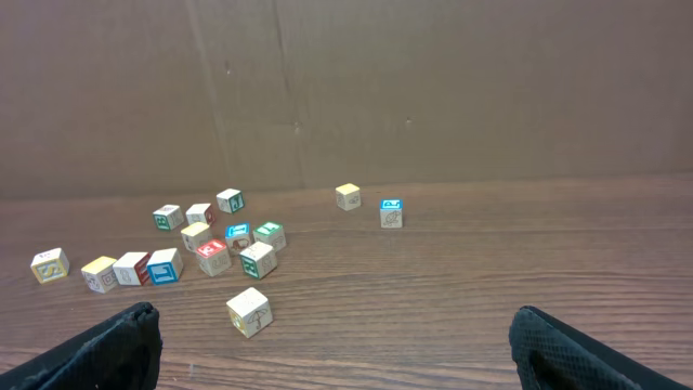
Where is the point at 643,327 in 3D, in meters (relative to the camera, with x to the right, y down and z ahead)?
(0.260, 0.116, 0.301)

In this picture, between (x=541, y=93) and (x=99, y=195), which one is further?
(x=99, y=195)

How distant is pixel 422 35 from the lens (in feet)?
1.74

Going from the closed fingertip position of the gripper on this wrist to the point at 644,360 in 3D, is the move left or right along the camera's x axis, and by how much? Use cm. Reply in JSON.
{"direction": "right", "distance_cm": 23.7}

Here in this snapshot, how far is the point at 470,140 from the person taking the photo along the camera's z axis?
0.59 metres

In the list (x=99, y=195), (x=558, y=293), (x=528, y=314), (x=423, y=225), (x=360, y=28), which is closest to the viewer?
(x=528, y=314)

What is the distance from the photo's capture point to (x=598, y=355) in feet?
0.23

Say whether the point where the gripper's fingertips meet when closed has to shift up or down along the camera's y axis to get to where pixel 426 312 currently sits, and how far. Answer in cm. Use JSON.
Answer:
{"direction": "down", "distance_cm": 8.2}

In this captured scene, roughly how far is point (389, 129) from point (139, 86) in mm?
455

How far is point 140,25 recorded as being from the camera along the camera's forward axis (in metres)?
0.58

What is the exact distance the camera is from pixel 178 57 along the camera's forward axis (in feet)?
1.95

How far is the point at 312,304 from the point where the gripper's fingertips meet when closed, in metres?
0.29

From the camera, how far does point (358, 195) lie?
557mm

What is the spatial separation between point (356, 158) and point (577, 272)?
0.37 metres

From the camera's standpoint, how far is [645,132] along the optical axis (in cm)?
54.7

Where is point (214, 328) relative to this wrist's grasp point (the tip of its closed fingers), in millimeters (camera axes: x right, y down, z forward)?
(-130, 103, 261)

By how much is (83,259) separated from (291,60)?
1.429 ft

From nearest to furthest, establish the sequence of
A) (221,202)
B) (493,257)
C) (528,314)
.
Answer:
(528,314) < (493,257) < (221,202)

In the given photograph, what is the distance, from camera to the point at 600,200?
0.50 m

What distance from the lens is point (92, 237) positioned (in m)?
0.57

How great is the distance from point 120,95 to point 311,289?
1.753ft

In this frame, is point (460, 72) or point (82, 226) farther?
point (82, 226)

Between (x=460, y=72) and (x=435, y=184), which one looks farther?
(x=435, y=184)

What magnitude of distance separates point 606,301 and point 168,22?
703 mm

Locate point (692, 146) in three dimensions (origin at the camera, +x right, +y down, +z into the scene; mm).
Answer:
(547, -73, 547)

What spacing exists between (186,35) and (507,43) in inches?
19.98

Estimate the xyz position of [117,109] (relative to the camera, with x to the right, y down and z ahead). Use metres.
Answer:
(-0.426, -0.158, 0.657)
